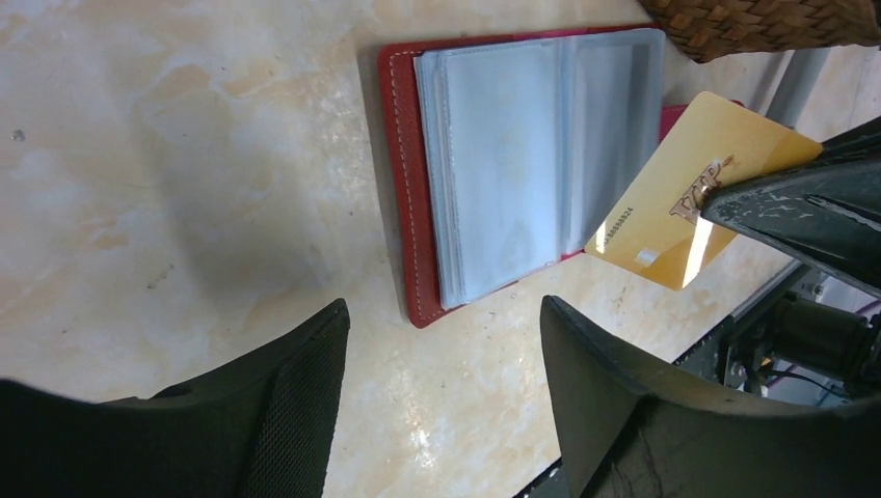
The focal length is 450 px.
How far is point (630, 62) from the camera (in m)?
0.20
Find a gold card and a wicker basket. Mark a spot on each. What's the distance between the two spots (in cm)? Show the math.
Gold card: pixel (726, 145), depth ≈ 17.6 cm
Wicker basket: pixel (714, 28), depth ≈ 20.4 cm
Offset across the image ≈ 6.2 cm
Depth offset = 20.4 - 17.6 = 2.8 cm
Straight-line distance = √(offset across the image² + depth offset²) = √(6.2² + 2.8²) = 6.8 cm
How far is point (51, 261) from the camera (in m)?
0.11
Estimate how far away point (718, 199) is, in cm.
18.7
